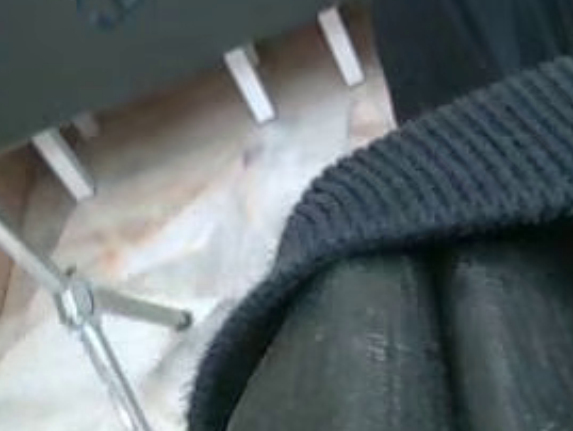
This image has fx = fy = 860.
**Figure out the depth difference between pixel <56, 295> and the closer pixel <512, 274>
Round it.**
The gap is 0.90 m.

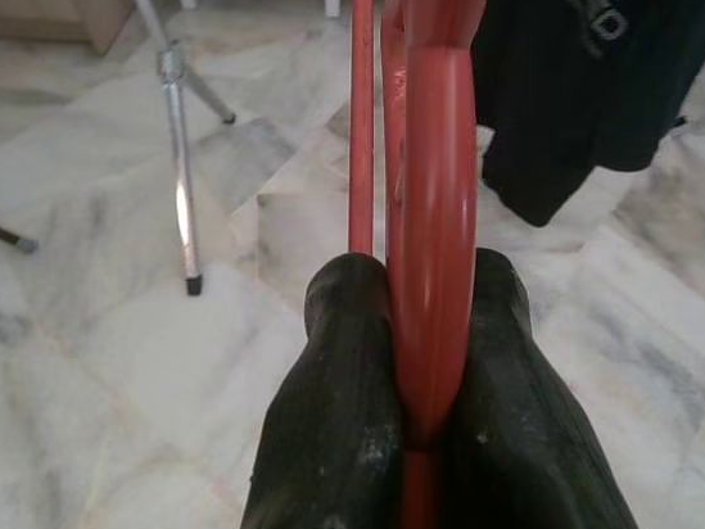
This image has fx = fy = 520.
**Figure out the depth difference between pixel <207, 113> and the closer pixel <420, 426>
Round it.**
The gap is 1.09 m.

